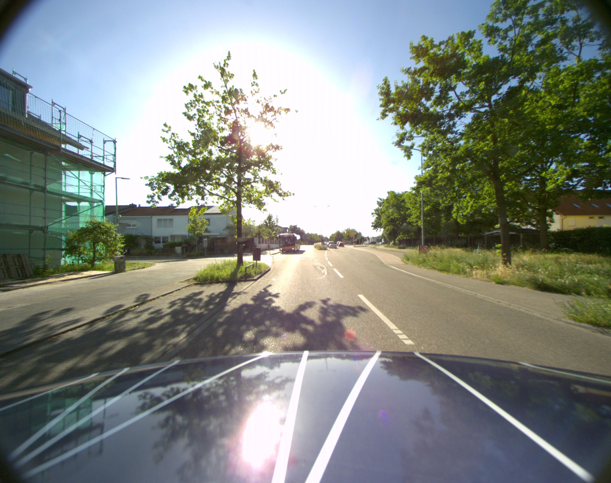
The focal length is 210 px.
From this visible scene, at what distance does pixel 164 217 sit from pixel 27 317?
34.5 m

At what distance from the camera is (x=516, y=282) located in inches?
281

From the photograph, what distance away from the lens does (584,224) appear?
35651 mm

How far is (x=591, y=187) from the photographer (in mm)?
10929

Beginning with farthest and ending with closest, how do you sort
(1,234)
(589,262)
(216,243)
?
(216,243) > (589,262) > (1,234)

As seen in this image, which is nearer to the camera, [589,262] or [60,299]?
[60,299]

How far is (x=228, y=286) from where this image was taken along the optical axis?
807 cm

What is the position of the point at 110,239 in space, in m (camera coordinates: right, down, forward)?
(-10.74, -0.25, 11.76)

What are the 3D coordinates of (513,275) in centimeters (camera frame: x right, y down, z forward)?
(741, 114, 770)

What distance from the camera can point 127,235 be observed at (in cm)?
3102

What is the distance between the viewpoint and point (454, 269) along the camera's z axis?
9.86m

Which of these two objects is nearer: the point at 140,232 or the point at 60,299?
the point at 60,299

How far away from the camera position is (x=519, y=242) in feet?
66.7

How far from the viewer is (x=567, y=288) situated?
6.15 metres

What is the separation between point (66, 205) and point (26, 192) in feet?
4.59

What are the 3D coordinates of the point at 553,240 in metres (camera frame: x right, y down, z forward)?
(19.41, -0.23, 16.90)

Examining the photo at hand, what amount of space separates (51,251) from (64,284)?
5057 millimetres

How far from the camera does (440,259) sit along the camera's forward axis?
12.8 metres

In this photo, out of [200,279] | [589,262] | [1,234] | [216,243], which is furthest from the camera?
[216,243]

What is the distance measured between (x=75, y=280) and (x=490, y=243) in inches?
1308

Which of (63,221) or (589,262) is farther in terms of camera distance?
(589,262)

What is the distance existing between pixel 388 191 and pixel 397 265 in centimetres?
4032

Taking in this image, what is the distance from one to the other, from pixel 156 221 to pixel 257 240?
1646 centimetres
